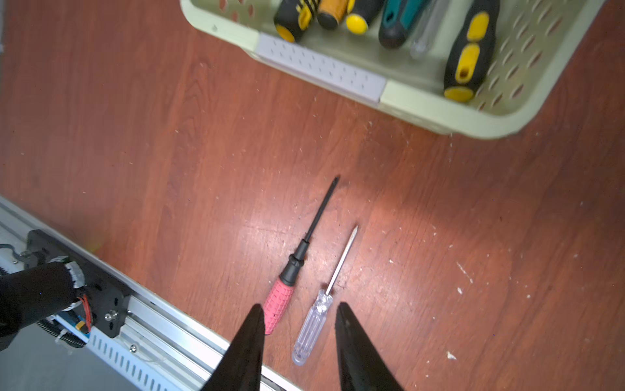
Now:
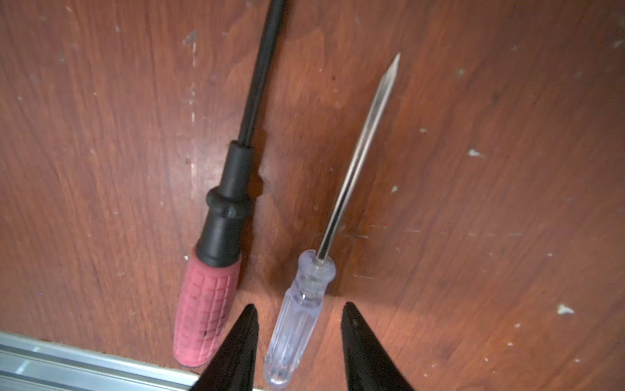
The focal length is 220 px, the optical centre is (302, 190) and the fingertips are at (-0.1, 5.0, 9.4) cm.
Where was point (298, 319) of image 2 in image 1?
[313, 323]
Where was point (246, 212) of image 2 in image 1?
[301, 265]
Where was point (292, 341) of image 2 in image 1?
[309, 336]
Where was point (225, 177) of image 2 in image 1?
[297, 250]
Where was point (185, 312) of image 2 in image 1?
[269, 302]
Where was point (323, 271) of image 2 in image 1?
[327, 299]
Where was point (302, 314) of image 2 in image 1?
[315, 320]
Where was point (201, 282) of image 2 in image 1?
[279, 290]
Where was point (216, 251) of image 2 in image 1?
[289, 278]
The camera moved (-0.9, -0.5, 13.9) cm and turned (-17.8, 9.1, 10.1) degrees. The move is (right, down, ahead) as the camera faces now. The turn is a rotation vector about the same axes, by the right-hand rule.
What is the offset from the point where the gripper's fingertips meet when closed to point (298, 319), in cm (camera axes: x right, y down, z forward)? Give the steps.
Same point in image 1: (313, 323)
Lens distortion: small, but non-square pixels can throw off triangulation
Depth: about 9.5 cm
Right of the camera: about -0.2 cm
Down from the camera: about 5.2 cm
From the fingertips = (right, down, depth) - fingertips = (-0.2, 5.2, 9.5) - (-0.1, 5.0, 9.4) = (-0.1, 0.2, 0.1) cm
Would the fingertips close on that exact spot? yes
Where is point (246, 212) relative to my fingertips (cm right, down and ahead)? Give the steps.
Same point in image 1: (301, 265)
Lens distortion: small, but non-square pixels can throw off triangulation
Depth: about 7.9 cm
Right of the camera = (x - centre x) * depth / focal length = (246 - 302) * 7.9 / 220 = -2.0 cm
Down from the camera = (y - centre y) * depth / focal length = (212 - 190) * 7.9 / 220 = 0.8 cm
From the fingertips = (right, down, depth) - fingertips = (-2.0, 0.8, 7.9) - (-0.1, 5.0, 9.4) = (-1.9, -4.2, -1.5) cm
Would the fingertips close on that exact spot? no
